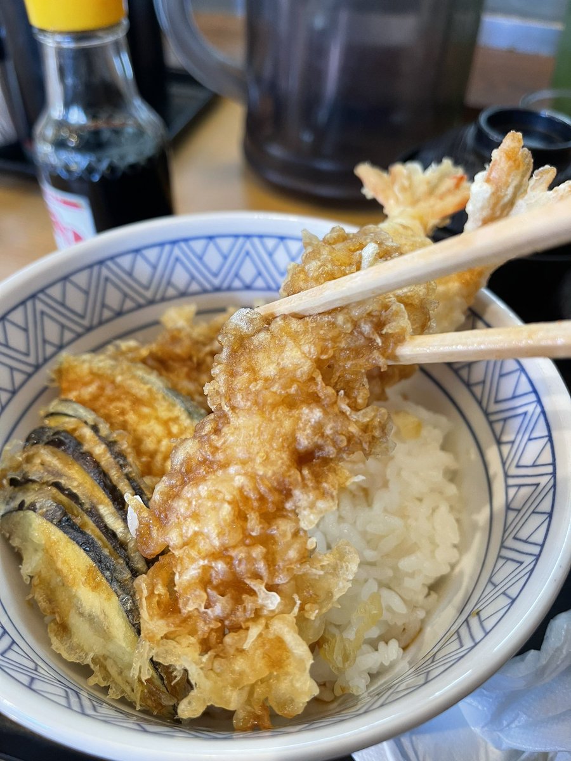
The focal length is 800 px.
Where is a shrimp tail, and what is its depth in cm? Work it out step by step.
Position in the image: (417, 191)
Endpoints: (361, 181), (467, 198)
Apparent size = √((467 − 361)² + (198 − 181)²) = 107 px
Real size ≈ 3.6 cm
Distance = focal length × real size / apparent size = 800 × 3.6 / 107 = 26.9 cm
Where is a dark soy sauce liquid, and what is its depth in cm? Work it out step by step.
Position in the image: (122, 191)
Endpoints: (51, 186), (170, 190)
Apparent size = √((170 − 51)² + (190 − 186)²) = 119 px
Real size ≈ 4.8 cm
Distance = focal length × real size / apparent size = 800 × 4.8 / 119 = 32.3 cm
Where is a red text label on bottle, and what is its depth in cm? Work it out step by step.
Position in the image: (68, 215)
Endpoints: (44, 182), (83, 240)
Apparent size = √((83 − 44)² + (240 − 182)²) = 70 px
Real size ≈ 2.8 cm
Distance = focal length × real size / apparent size = 800 × 2.8 / 70 = 32.0 cm
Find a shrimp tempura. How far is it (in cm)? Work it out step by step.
Position in the image: (271, 489)
Endpoints: (191, 714), (453, 170)
Apparent size = √((453 − 191)² + (714 − 170)²) = 604 px
Real size ≈ 15.9 cm
Distance = focal length × real size / apparent size = 800 × 15.9 / 604 = 21.1 cm
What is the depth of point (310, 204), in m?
0.398
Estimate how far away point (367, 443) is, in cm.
21.4
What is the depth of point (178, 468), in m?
0.220
